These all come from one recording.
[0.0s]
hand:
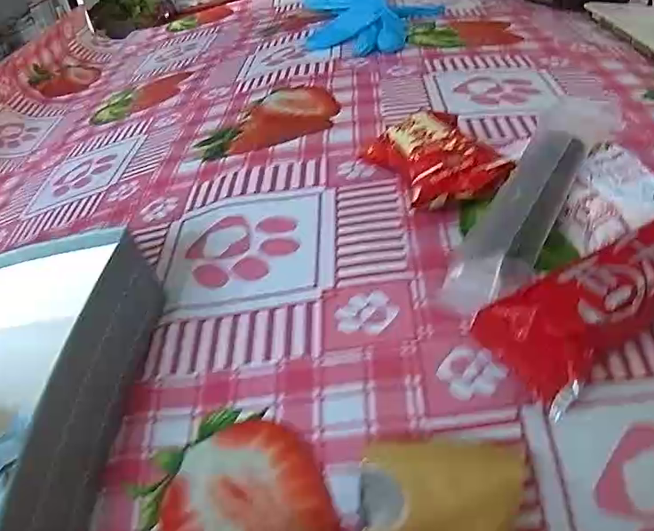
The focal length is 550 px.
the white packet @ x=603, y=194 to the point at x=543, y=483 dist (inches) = 4
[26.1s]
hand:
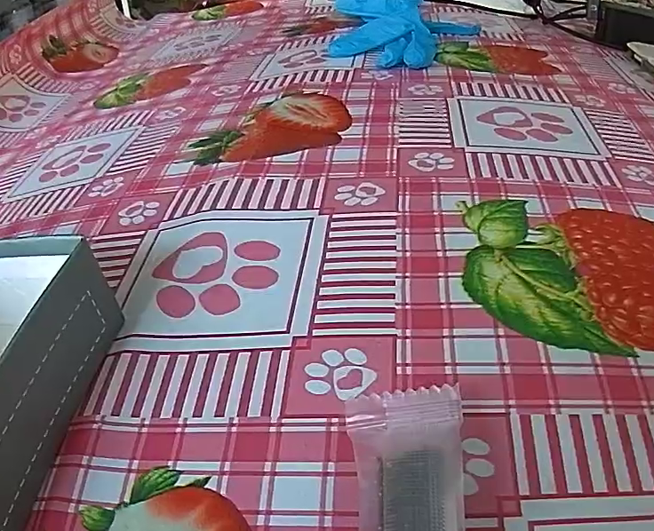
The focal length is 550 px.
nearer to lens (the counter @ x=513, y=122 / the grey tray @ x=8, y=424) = grey tray
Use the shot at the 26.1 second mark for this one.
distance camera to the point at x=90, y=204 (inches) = 10
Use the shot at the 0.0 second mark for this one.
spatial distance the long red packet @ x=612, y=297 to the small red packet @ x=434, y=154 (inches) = 3
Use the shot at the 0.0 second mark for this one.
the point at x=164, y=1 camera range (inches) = 73
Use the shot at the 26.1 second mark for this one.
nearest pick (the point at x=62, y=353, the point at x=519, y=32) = point at x=62, y=353
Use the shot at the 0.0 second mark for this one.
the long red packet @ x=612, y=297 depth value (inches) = 5
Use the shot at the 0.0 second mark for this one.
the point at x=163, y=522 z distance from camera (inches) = 5
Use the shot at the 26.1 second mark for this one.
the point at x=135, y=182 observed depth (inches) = 10
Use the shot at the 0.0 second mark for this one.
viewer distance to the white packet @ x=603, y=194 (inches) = 7
